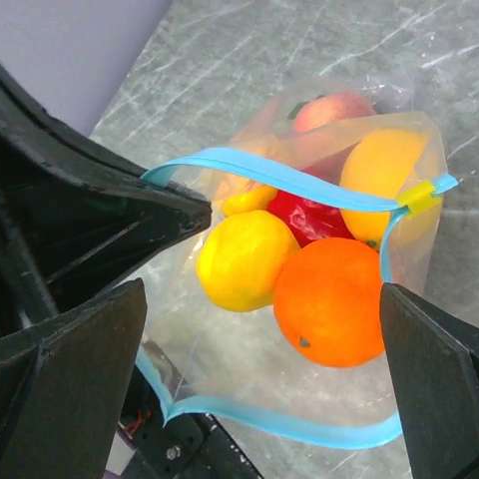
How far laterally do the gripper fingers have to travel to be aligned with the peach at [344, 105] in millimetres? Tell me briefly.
For the peach at [344, 105]: 53 mm right.
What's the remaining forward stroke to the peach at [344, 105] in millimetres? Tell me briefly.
204 mm from the fingertips.
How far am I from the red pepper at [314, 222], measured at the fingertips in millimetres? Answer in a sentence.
The gap is 165 mm.
